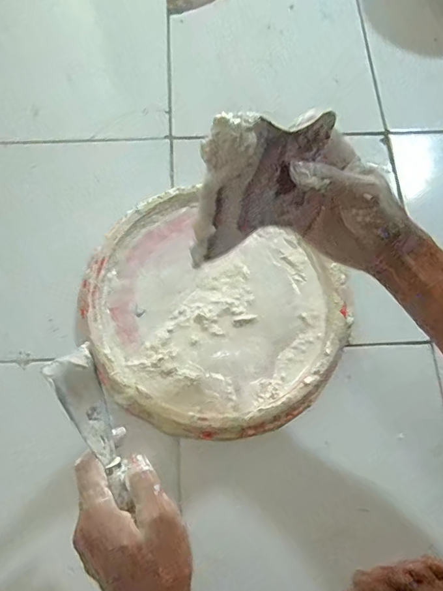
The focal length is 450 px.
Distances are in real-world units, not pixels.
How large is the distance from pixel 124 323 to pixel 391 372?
12.46 inches

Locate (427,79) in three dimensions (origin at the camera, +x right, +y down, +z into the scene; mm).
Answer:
(315, -330, 688)

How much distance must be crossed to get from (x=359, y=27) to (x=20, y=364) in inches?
27.05

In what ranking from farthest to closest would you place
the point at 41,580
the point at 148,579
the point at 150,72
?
the point at 150,72 → the point at 41,580 → the point at 148,579

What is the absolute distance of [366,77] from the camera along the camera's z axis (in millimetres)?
669

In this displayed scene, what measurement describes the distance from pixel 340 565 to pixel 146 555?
248 mm

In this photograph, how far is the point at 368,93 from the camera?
0.669m

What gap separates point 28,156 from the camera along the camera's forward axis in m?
0.612

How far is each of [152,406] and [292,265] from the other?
236 mm

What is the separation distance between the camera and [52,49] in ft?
2.174

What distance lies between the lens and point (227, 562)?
0.462 meters

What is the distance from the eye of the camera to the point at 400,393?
0.515m

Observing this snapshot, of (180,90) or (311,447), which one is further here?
(180,90)

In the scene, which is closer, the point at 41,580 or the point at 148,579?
the point at 148,579

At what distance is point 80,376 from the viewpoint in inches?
13.47

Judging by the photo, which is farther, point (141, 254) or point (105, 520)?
point (141, 254)

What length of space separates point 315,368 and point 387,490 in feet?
0.487

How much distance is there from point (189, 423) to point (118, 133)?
40.9 cm

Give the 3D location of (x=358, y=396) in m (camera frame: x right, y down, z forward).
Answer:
(0.157, 0.115, 0.516)

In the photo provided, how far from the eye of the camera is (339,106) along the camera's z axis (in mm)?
674

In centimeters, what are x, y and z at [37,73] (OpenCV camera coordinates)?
(-26.4, -31.8, 64.5)

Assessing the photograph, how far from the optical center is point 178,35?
2.248 feet

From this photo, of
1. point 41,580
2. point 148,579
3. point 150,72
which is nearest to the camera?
point 148,579
